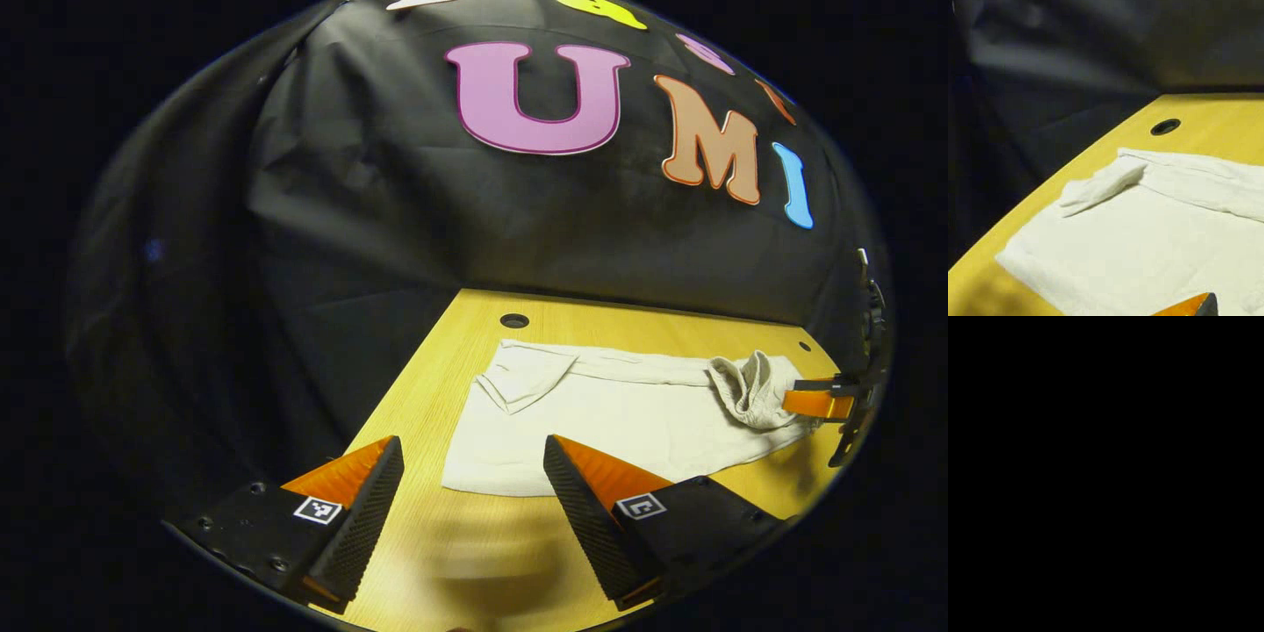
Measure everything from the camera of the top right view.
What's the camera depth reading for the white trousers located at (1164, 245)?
About 0.331 m.
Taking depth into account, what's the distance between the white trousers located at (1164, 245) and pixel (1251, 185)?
About 0.123 m.
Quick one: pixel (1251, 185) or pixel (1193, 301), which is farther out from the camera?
Pixel (1251, 185).
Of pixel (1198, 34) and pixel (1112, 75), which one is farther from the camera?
Pixel (1112, 75).
